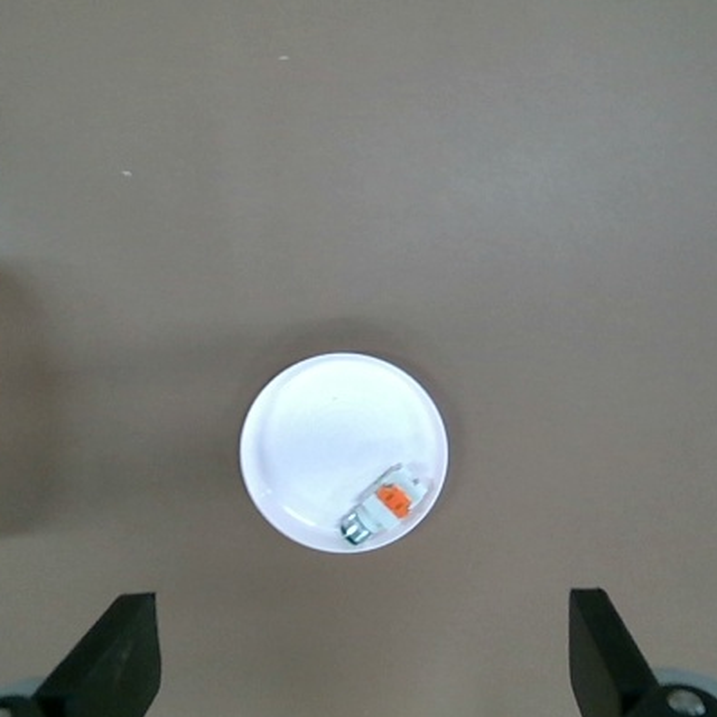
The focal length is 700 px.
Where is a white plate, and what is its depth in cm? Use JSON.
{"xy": [340, 418], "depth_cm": 63.0}
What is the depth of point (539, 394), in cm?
63.9
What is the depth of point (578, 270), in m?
0.624
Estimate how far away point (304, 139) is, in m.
0.604
